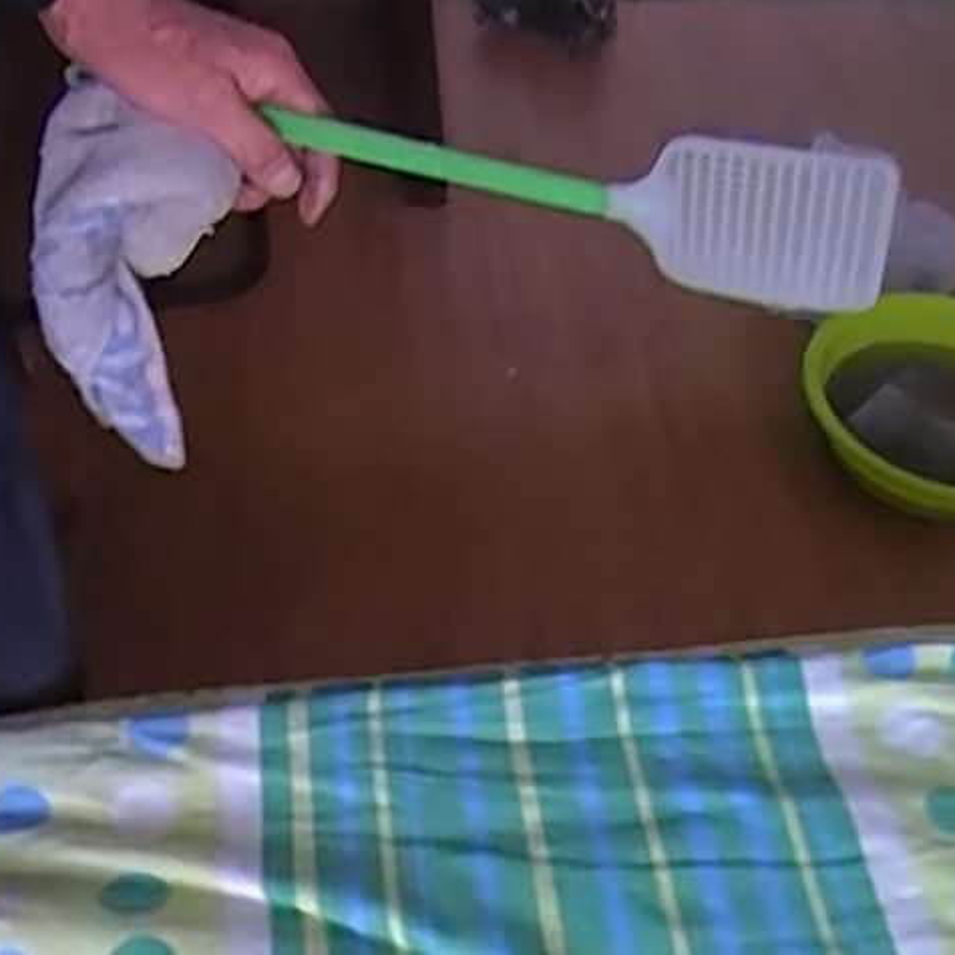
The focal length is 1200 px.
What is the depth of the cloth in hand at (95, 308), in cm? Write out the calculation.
Opposite edges: (73, 76), (179, 468)
True size ≈ 20.6 cm
Apparent size = √((179 - 73)² + (468 - 76)²) = 406 px
Depth = focal length · true size / apparent size = 1200 · 20.6 / 406 = 60.9 cm
